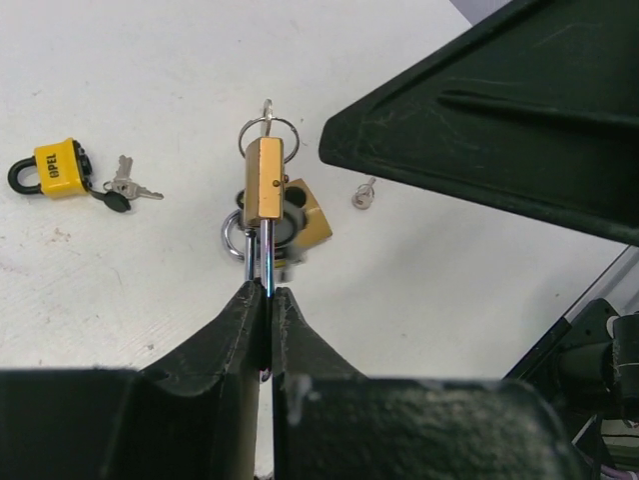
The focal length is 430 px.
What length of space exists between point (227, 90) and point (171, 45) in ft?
0.265

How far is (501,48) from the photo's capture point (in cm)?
10.9

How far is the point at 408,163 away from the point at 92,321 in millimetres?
325

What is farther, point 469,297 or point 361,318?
point 469,297

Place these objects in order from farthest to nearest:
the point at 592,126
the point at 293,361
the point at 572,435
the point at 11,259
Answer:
the point at 572,435 > the point at 11,259 > the point at 592,126 > the point at 293,361

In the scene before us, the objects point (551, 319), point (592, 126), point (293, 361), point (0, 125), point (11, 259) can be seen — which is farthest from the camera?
point (551, 319)

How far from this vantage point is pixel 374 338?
413 millimetres

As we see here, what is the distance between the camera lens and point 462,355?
0.435 meters

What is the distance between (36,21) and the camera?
1.396 ft

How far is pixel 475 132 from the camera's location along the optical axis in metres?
0.112

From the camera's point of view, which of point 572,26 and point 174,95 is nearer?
point 572,26

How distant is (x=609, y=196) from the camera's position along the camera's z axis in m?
0.103

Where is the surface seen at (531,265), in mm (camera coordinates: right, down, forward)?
(233, 28, 496)

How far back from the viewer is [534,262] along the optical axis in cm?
49.8

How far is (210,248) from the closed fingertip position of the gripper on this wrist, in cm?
26.3

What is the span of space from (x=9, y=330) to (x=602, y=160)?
0.395m

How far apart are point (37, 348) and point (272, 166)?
1.005 ft

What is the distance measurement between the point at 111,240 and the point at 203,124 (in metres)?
0.152

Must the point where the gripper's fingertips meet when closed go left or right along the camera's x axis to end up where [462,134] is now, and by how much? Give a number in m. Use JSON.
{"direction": "right", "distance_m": 0.054}

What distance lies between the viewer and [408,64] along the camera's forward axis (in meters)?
0.551

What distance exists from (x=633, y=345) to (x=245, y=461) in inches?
14.73

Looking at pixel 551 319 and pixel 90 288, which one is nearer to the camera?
pixel 90 288

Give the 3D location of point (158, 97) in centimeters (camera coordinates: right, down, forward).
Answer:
(-16.7, -14.7, 43.5)

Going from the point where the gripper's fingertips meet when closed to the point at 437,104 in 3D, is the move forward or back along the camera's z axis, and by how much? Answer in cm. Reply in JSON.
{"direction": "back", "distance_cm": 3.4}

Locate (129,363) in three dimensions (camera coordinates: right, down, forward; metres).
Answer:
(-0.157, 0.102, 0.343)

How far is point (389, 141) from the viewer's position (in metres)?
0.118

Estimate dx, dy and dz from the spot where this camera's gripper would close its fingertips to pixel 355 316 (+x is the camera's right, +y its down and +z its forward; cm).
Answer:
(5.2, 5.4, 26.7)
